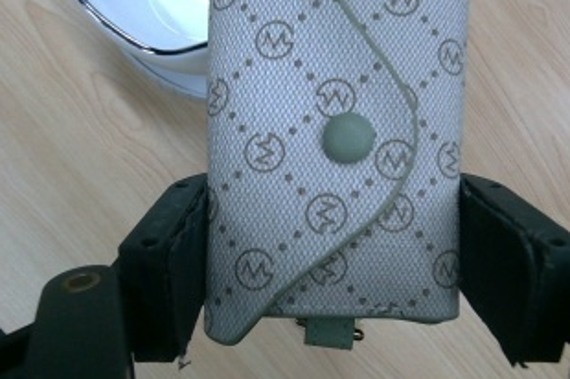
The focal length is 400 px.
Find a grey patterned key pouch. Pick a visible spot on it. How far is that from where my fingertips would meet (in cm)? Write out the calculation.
Where the fingertips would meet: pixel (330, 197), depth ≈ 11.2 cm
Grey patterned key pouch: pixel (333, 138), depth ≈ 8.2 cm
Ahead = object depth − fingertip depth = 8.2 − 11.2 = -3.0 cm
Right of the fingertips ≈ -0.2 cm
Down from the fingertips ≈ -1.4 cm
Distance = √(ahead² + right² + down²) = √((-3.0)² + (-0.2)² + (-1.4)²) = 3.3 cm
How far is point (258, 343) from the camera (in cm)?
25.0
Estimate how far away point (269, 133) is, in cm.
8.3
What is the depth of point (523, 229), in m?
0.07
